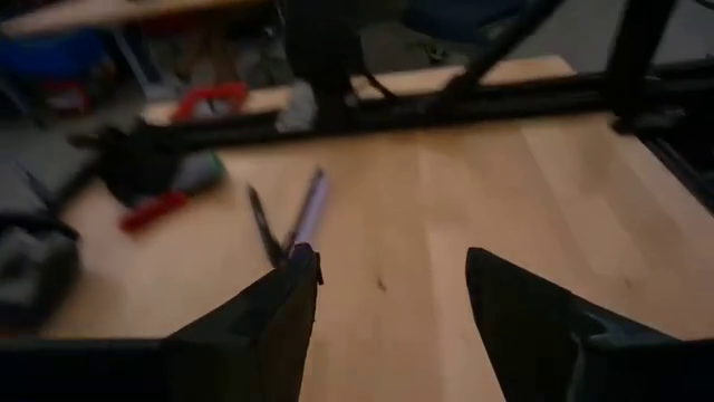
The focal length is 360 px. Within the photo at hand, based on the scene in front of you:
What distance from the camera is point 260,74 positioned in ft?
8.23

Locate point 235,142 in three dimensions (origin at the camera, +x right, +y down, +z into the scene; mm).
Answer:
(-178, -89, 519)

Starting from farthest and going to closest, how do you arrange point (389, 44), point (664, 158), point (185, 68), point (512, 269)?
point (389, 44)
point (185, 68)
point (664, 158)
point (512, 269)

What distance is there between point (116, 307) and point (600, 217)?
458mm

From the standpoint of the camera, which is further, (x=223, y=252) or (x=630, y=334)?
(x=223, y=252)

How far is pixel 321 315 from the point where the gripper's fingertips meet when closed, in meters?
0.21

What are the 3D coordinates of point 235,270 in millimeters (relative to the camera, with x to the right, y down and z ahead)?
(-120, 64, 349)

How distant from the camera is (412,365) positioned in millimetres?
257

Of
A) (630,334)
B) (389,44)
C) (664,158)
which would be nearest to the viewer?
(630,334)

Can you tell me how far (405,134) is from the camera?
0.48m

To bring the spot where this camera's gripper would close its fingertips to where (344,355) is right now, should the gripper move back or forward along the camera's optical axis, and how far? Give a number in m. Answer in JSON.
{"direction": "forward", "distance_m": 0.160}

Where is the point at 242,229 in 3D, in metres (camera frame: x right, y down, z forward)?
(-0.127, 0.027, 0.391)

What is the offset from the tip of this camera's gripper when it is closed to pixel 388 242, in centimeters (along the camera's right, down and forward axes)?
(1.8, 1.8, 23.6)

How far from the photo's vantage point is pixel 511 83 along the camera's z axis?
49.8cm

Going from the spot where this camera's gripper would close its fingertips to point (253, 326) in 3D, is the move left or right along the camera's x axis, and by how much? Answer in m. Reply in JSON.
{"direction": "left", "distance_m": 0.028}

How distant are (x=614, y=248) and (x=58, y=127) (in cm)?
339.7

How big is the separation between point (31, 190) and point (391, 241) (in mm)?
468

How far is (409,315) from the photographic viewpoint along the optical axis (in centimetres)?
28.6

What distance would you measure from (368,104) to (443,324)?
33.5 cm

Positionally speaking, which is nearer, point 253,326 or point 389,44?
point 253,326

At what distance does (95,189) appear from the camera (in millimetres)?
500

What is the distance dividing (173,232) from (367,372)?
0.28 m

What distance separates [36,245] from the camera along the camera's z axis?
0.32 meters

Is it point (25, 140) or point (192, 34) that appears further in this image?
point (25, 140)

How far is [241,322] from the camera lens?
63 mm

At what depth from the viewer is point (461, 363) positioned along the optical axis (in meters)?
0.25

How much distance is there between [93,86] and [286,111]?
3.07m
